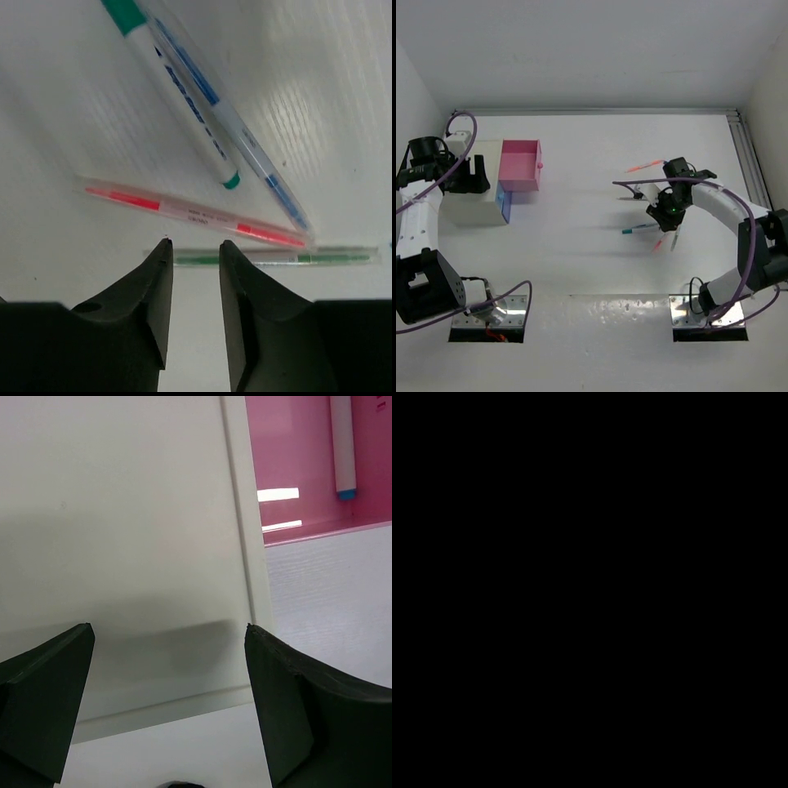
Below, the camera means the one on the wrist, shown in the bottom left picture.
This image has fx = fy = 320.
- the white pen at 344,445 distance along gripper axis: 0.145 m.
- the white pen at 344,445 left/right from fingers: 0.126 m to the right.
